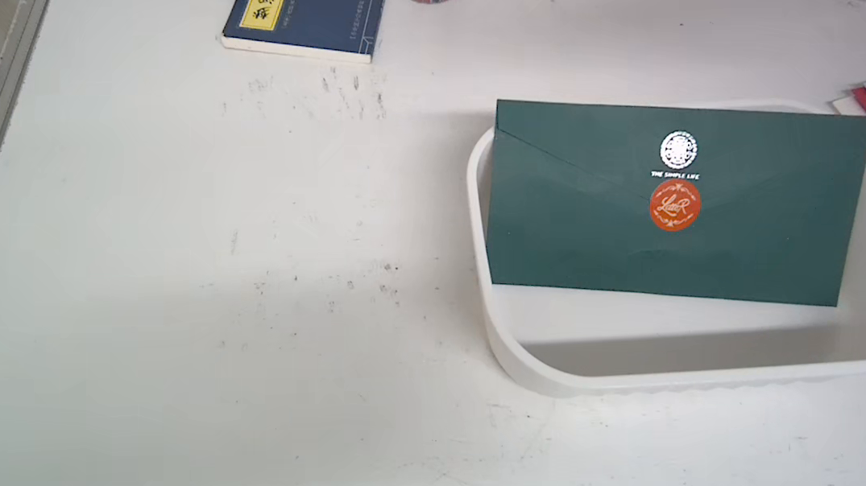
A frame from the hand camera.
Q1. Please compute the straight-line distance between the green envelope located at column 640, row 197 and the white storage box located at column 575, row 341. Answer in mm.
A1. 90 mm

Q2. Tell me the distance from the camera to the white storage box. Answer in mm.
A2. 335 mm

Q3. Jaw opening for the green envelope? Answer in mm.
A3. 103 mm

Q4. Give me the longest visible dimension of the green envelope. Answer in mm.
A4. 206 mm

